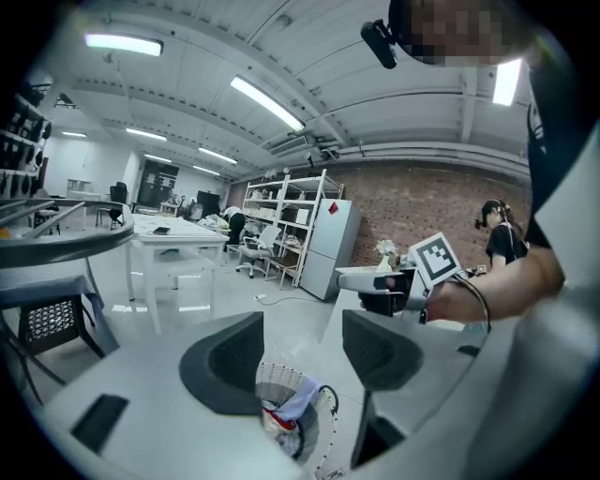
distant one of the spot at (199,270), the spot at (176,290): the spot at (176,290)
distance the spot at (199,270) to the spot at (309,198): 2.8 m
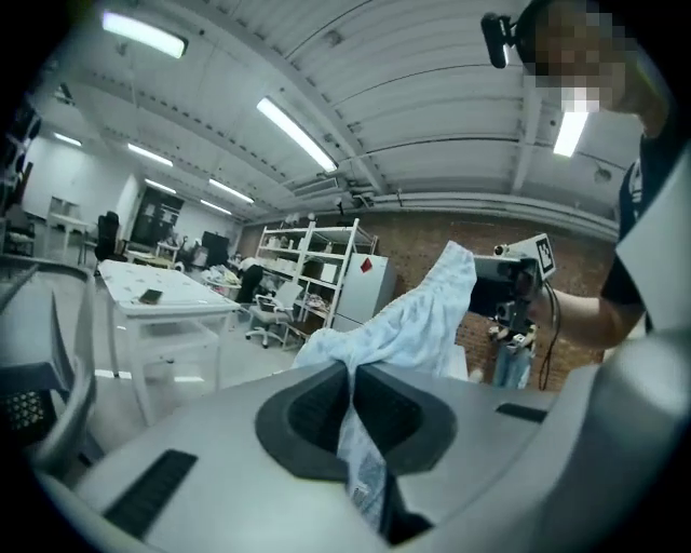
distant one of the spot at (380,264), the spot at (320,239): the spot at (320,239)
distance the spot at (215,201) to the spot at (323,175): 4.6 m
